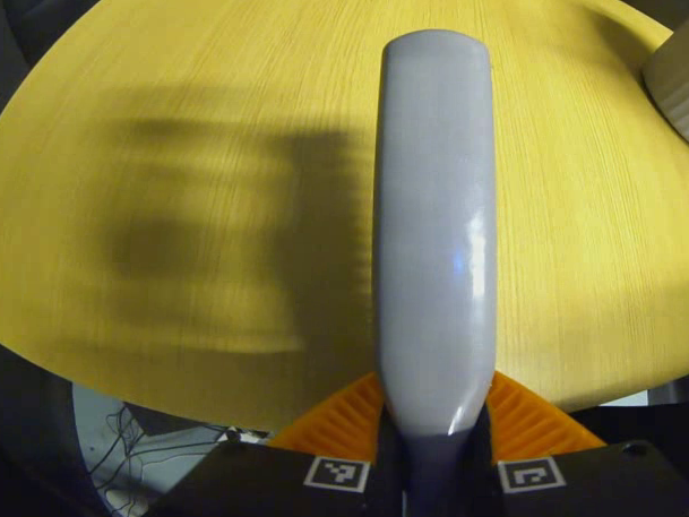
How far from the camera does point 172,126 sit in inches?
7.80

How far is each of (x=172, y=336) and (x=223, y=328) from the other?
0.101 feet

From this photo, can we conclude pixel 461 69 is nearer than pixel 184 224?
Yes

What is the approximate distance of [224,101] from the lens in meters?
0.205

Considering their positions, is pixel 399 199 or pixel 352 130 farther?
pixel 352 130

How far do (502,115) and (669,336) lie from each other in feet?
0.789

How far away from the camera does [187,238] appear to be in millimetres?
187

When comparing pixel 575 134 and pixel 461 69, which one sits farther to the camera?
pixel 575 134

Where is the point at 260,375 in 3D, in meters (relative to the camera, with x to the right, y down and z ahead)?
(-0.045, 0.068, 0.175)

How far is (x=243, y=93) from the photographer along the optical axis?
0.207m

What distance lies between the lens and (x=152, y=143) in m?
0.195

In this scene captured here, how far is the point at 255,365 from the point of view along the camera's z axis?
0.575 feet

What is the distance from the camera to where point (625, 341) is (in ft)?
0.622

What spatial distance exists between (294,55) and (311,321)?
19.8cm

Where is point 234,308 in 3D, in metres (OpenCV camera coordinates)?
(-0.057, 0.030, 0.180)

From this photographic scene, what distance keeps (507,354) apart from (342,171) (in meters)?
0.152

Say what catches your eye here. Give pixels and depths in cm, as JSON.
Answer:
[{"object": "broom", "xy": [436, 210], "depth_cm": 9.6}]

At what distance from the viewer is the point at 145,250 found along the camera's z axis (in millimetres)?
182
